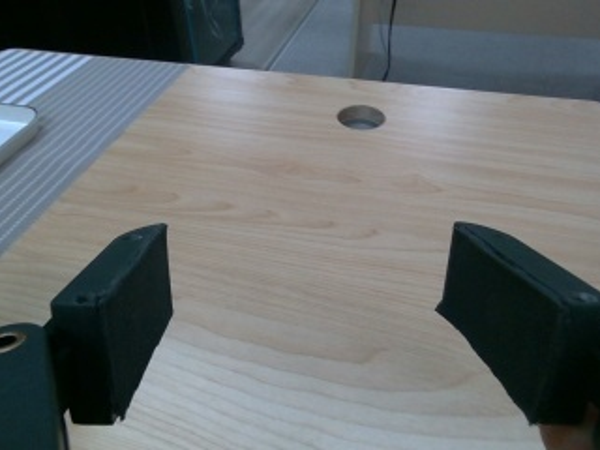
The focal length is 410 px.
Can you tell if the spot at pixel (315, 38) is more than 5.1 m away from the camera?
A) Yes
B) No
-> B
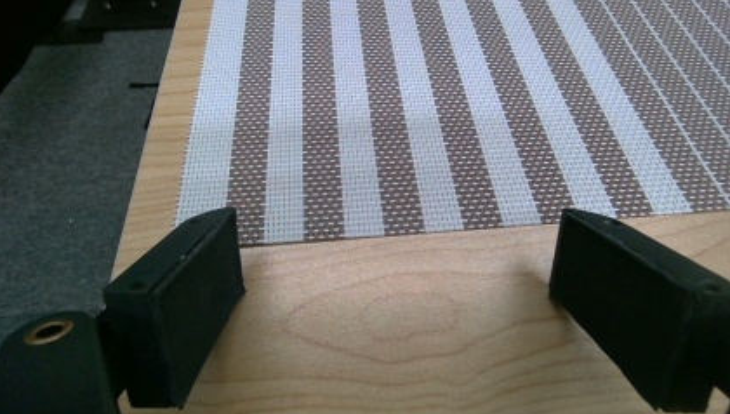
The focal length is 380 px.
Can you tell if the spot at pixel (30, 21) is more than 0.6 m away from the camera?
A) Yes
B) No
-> A
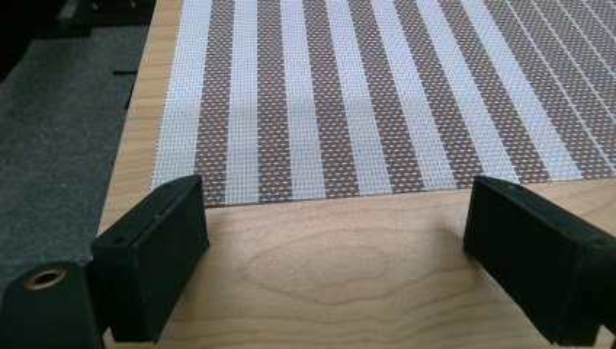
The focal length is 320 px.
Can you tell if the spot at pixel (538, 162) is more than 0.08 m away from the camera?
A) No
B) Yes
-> B
